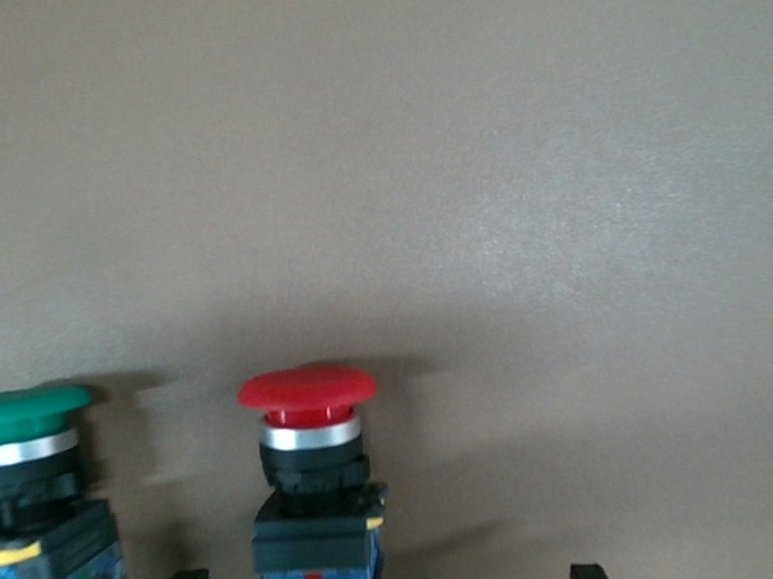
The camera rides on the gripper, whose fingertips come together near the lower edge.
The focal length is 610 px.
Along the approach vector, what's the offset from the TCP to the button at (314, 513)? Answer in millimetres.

16

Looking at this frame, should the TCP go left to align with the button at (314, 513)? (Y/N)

Y

